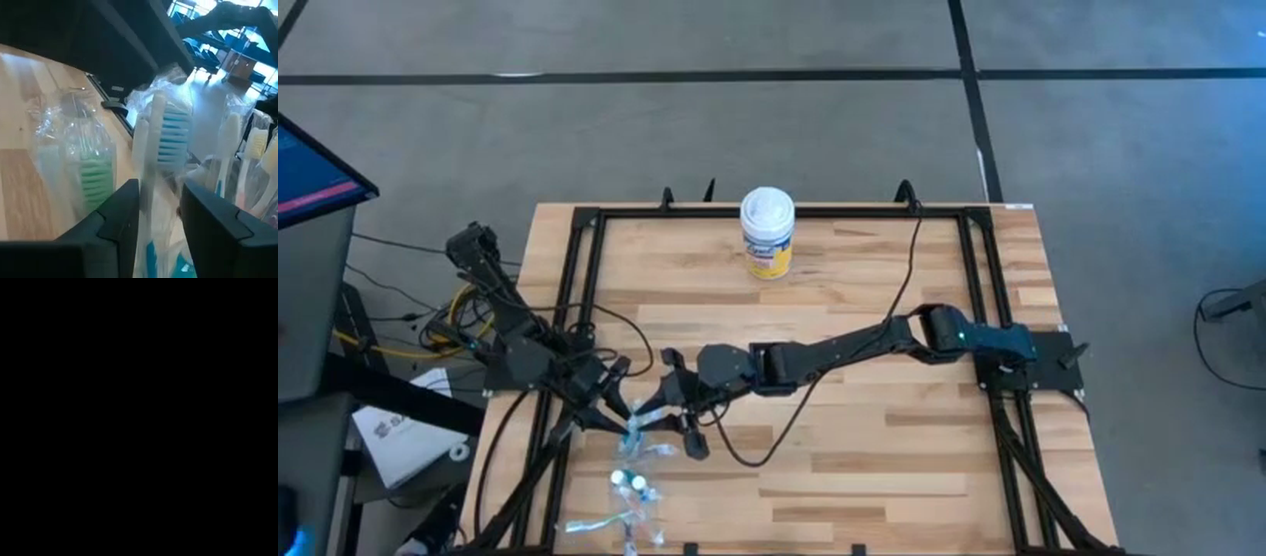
Q: Tell me the distance from the viewpoint to the wrapped toothbrush located at [157, 147].
(A) 6.8 cm
(B) 10.1 cm
(C) 15.0 cm
(D) 4.5 cm
A: (B)
Q: Q: lateral offset of the wrapped toothbrush located at [157, 147] from the end effector's fingertips.
A: left by 0.3 cm
Q: Looking at the wrist feed, should the fingers be moved up or down to point at the wrapped toothbrush located at [157, 147]?
(A) up
(B) down
A: (A)
